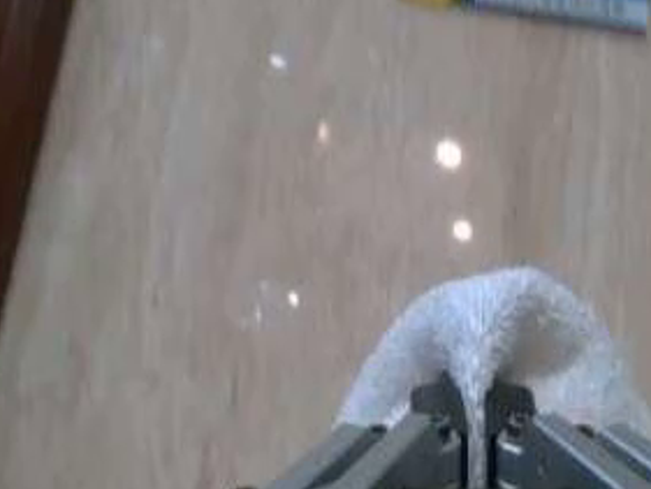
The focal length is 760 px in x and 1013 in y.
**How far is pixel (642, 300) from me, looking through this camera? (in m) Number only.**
0.299

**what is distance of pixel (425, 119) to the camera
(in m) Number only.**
0.329

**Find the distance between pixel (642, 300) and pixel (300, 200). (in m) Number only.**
0.151

